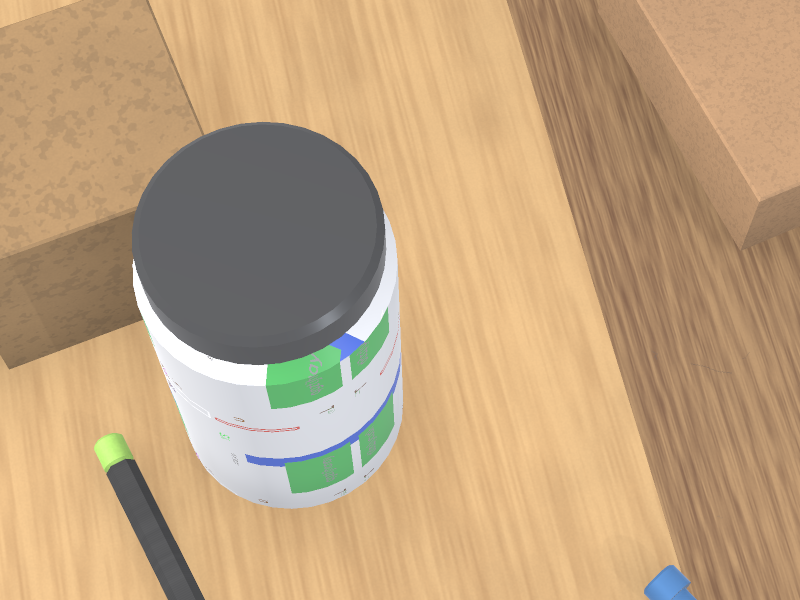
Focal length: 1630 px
Measured across, the jar comes to 6.6 cm.
